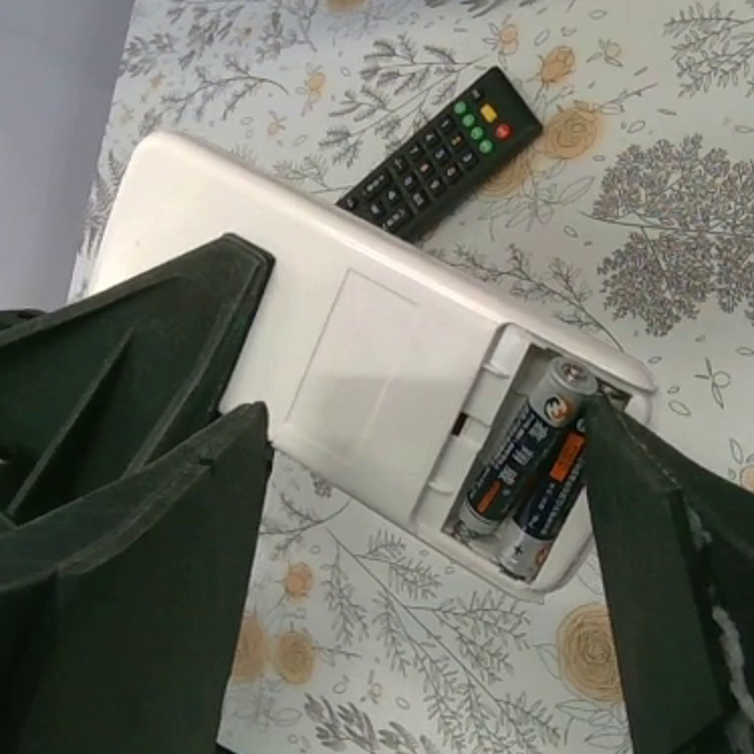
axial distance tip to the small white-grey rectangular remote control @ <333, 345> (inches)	0.9
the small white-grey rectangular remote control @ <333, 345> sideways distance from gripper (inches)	left: 0.8
